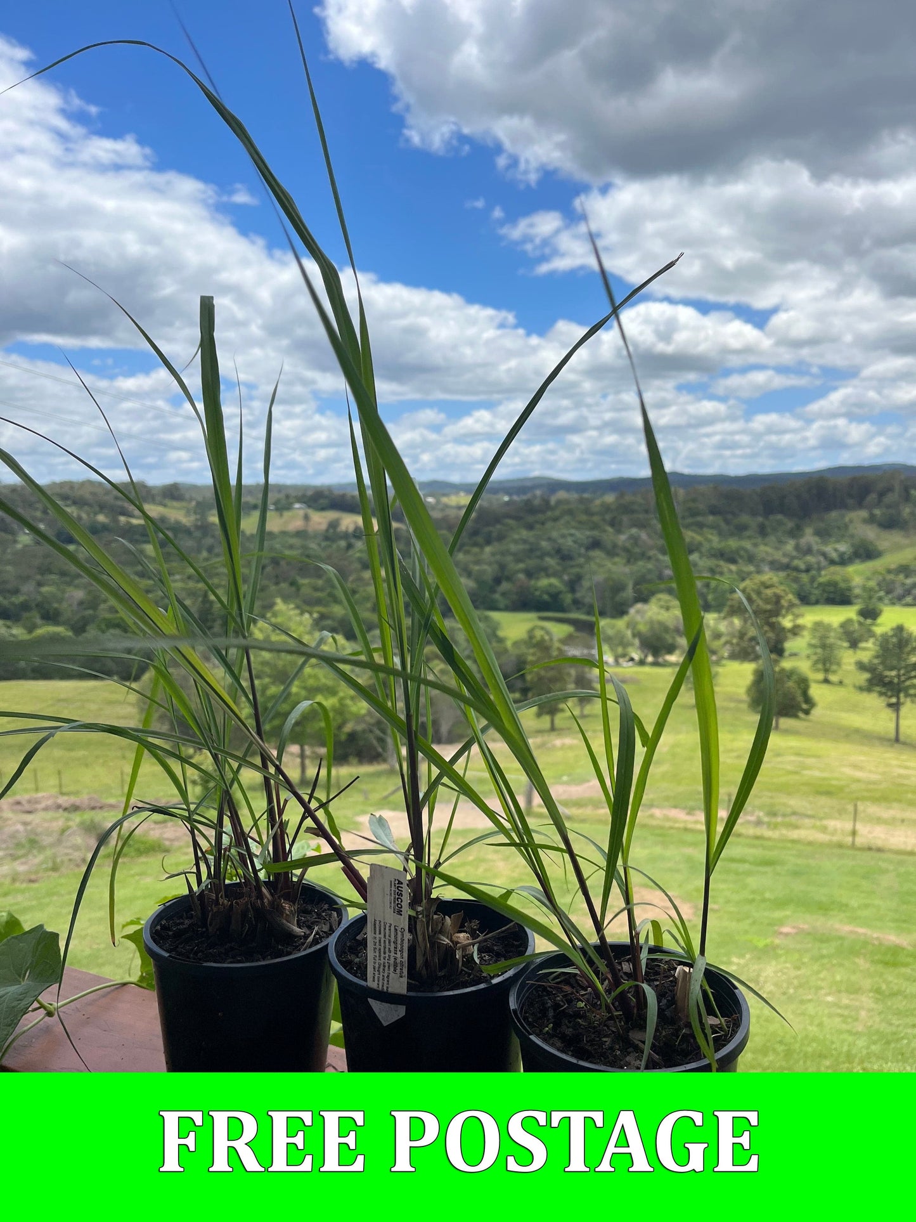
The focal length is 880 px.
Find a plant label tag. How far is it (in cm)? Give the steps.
Pixel: (386, 937)
Opposite edges: (386, 865), (387, 1024)
Size in pixels = √((387 - 386)² + (1024 - 865)²) = 159 px
Actual size ≈ 10.3 cm
Distance = focal length · actual size / size in pixels = 880 · 10.3 / 159 = 57.0 cm
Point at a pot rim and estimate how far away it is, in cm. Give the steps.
Pixel: (590, 1065)
Opposite edges: (509, 1004), (749, 1028)
Size in pixels = √((749 - 509)² + (1028 - 1004)²) = 241 px
Actual size ≈ 14.4 cm
Distance = focal length · actual size / size in pixels = 880 · 14.4 / 241 = 52.6 cm
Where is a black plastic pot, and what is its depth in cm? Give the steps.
Pixel: (573, 1065)
Opposite edges: (512, 1021), (749, 1025)
Size in pixels = √((749 - 512)² + (1025 - 1021)²) = 237 px
Actual size ≈ 14.2 cm
Distance = focal length · actual size / size in pixels = 880 · 14.2 / 237 = 52.7 cm
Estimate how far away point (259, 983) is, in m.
0.65
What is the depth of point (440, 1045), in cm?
58.2
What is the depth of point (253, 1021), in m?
0.66
